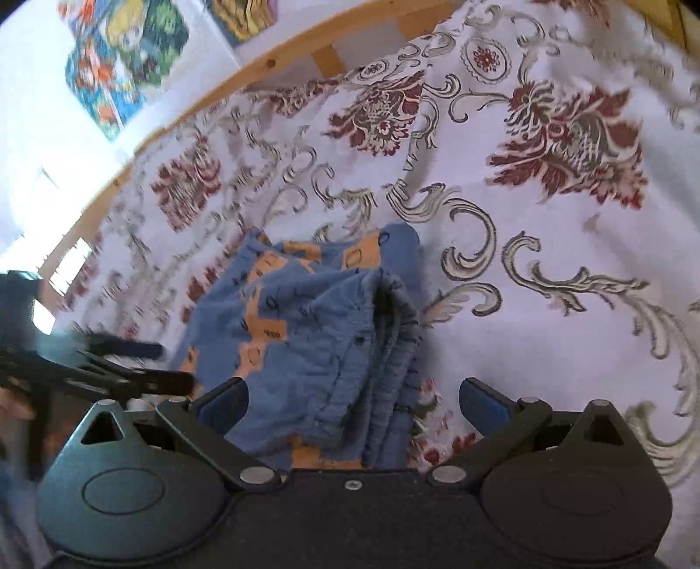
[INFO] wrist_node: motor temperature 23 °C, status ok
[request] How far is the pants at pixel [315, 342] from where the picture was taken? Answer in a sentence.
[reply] The depth of the pants at pixel [315, 342] is 185 mm.
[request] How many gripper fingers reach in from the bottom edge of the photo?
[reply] Two fingers.
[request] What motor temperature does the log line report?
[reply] 23 °C
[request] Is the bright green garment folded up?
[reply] It's folded, but it's blue with orange patches.
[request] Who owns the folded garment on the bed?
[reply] The photo doesn't show who owns it.
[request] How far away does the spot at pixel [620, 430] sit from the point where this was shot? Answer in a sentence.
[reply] Measured from the camera, the spot at pixel [620, 430] is 59 mm away.
